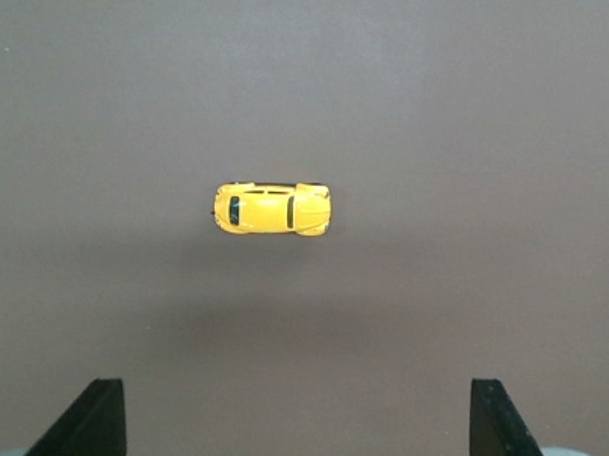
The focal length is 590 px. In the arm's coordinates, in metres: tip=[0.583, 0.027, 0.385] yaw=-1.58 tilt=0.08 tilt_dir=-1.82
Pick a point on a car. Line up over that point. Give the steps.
Car: at (271, 210)
Spot straight below the gripper: (291, 195)
Error right in the image ≈ -0.019 m
Error up in the image ≈ -0.012 m
Image right, in the arm's axes = (cos(yaw), sin(yaw)) = (cos(-1.58), sin(-1.58)) = (-0.009, -1.000)
Image up, in the arm's axes = (-sin(yaw), cos(yaw)) = (1.000, -0.009)
Move = error right · image right + error up · image up = -0.019 · (-0.009, -1.000) + (-0.012) · (1.000, -0.009) = (-0.012, 0.019) m
Goal = tip + move = (0.583, 0.027) + (-0.012, 0.019) = (0.571, 0.046) m
Distance to move = √((-0.012)² + 0.019²) = 0.022 m
Lined up before moving (within 0.02 m)? 0.022 ≥ 0.02, so no
